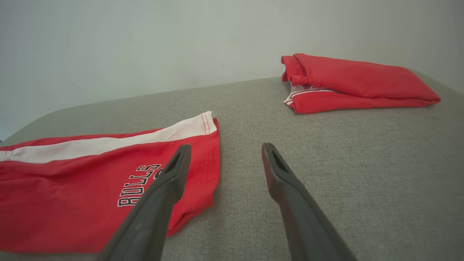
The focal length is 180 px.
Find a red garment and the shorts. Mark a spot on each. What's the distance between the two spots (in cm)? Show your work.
Red garment: pixel (355, 82), depth: about 25.6 cm
Shorts: pixel (72, 191), depth: about 18.4 cm
Gap across the image: about 37.5 cm
Depth gap = 25.6 - 18.4 = 7.2 cm
Total distance = sqrt(gap across the image^2 + depth gap^2) = sqrt(37.5^2 + 7.2^2) = 38.2 cm
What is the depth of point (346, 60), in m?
0.309
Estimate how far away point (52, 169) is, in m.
0.202
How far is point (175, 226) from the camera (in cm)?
15.3
